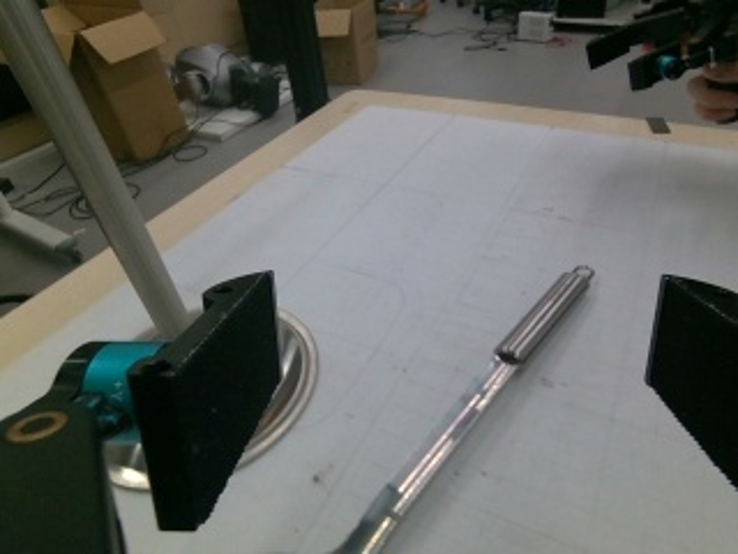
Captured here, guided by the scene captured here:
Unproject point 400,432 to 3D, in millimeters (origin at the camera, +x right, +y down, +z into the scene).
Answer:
(18, 90, 287)

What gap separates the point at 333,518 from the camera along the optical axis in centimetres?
25.4

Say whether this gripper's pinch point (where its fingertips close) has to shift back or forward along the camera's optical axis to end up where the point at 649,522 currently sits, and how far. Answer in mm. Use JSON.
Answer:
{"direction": "forward", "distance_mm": 116}

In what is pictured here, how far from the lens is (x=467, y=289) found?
1.231 ft

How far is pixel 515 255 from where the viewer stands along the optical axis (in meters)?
0.402

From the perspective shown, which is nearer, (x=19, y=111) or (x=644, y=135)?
(x=644, y=135)

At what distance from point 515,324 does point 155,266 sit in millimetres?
228

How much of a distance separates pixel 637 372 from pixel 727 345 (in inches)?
10.04

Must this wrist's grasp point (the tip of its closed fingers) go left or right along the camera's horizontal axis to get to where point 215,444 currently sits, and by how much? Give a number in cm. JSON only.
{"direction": "left", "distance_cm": 4.2}

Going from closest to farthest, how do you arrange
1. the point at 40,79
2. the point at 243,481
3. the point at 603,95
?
the point at 40,79, the point at 243,481, the point at 603,95

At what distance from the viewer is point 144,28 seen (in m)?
2.013

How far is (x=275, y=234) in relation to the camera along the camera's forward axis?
466 mm

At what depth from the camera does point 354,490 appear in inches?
10.41

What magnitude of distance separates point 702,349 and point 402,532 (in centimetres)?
20.4

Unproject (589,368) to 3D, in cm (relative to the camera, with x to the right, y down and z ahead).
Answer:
(14.0, 5.8, 30.5)

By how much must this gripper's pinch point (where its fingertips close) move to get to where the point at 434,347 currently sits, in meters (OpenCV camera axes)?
(0.025, 0.040, 0.223)

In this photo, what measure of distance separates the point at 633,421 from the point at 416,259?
20.3cm

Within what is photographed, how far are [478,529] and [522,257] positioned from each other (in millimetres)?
224

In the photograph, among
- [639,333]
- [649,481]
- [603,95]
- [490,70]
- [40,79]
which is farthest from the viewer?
[490,70]

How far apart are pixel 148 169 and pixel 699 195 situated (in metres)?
2.181

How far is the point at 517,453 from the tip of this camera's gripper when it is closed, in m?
0.189

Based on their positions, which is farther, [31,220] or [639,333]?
[31,220]

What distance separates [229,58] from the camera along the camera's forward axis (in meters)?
2.517

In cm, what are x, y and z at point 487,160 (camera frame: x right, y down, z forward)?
(13.0, -12.7, 53.5)

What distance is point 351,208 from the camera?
485 millimetres

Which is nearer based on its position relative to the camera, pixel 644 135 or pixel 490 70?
pixel 644 135

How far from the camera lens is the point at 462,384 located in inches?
12.10
